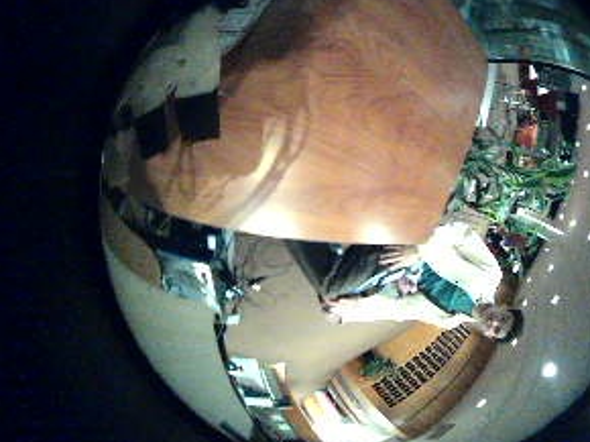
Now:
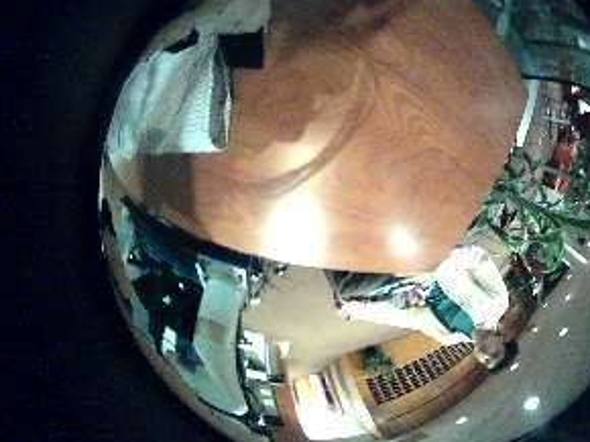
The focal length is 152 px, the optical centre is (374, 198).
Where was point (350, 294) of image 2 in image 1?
[337, 293]
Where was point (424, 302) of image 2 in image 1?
[416, 288]
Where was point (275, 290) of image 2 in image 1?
[256, 308]
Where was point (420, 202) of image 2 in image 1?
[405, 150]
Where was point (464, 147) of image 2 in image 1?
[440, 98]
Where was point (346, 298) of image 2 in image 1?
[334, 298]
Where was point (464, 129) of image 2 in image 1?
[437, 81]
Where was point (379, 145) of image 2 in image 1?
[359, 79]
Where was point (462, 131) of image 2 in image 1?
[436, 82]
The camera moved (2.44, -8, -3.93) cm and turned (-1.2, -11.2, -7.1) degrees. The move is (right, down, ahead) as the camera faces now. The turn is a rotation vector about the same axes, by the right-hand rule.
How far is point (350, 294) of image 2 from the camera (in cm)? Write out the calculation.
Same point in image 1: (337, 293)
Lens distortion: too large to triangulate
Estimated depth: about 61.3 cm
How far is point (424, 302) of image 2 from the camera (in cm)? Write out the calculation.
Same point in image 1: (416, 288)
Lens distortion: too large to triangulate
Estimated depth: about 67.9 cm
